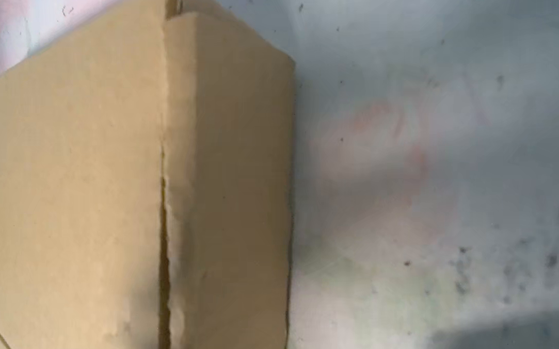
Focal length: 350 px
Next, the distance between the box near (75,219) and the surface at (430,72). Roughly is fine.
129 mm.
Next, the distance between the surface at (345,171) and the surface at (464,278). Roughly is fine.
43 mm.
Next, the distance between the surface at (319,56) and the surface at (154,262). Roughly is fine.
83 mm.
Next, the distance between the surface at (326,198) and the surface at (36,40). Roughly is fine.
284 mm.
whether the surface at (36,40) is farther from the viewer than the box near (75,219)
Yes.
Report the depth value at the surface at (430,72). Roughly is fine.
109 mm.
From this vantage point, how far off is the surface at (326,198)? Roughly is fine.
125 mm.
